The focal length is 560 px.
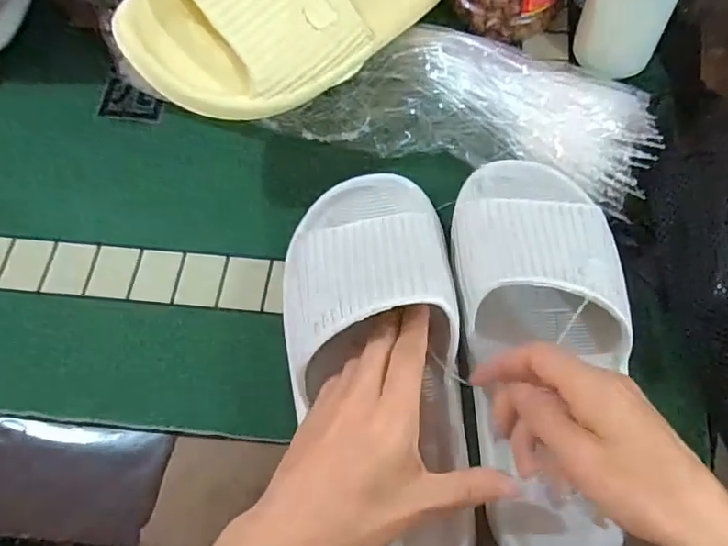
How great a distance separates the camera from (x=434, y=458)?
0.324 m

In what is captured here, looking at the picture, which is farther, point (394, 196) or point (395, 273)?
point (394, 196)

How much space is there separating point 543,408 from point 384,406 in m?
0.083

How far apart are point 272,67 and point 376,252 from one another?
0.144 m

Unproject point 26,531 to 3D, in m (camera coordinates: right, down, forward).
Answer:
(-0.201, 0.157, 0.353)

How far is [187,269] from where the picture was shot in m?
0.412

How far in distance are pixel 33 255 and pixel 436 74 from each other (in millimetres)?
320

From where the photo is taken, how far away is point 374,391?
0.970 feet

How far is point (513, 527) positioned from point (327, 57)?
321mm

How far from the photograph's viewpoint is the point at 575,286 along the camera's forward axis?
29.9 centimetres

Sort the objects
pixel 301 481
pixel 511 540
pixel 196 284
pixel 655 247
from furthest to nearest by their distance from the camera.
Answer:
pixel 196 284
pixel 655 247
pixel 511 540
pixel 301 481

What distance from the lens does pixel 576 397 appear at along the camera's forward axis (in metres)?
0.261

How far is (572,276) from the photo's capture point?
30.3 centimetres

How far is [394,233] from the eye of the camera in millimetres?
345

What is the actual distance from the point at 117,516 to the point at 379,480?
0.184 metres

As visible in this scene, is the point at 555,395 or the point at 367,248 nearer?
the point at 555,395

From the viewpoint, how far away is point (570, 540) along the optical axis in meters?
0.296

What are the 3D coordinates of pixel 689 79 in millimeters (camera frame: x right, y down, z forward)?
(269, -158, 443)

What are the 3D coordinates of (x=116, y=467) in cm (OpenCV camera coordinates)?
(-15.2, 12.3, 36.3)

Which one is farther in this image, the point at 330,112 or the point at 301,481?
the point at 330,112

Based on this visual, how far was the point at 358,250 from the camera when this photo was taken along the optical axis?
0.342m

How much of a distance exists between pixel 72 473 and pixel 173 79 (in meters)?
0.254

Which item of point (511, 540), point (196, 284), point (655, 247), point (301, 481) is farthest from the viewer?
point (196, 284)
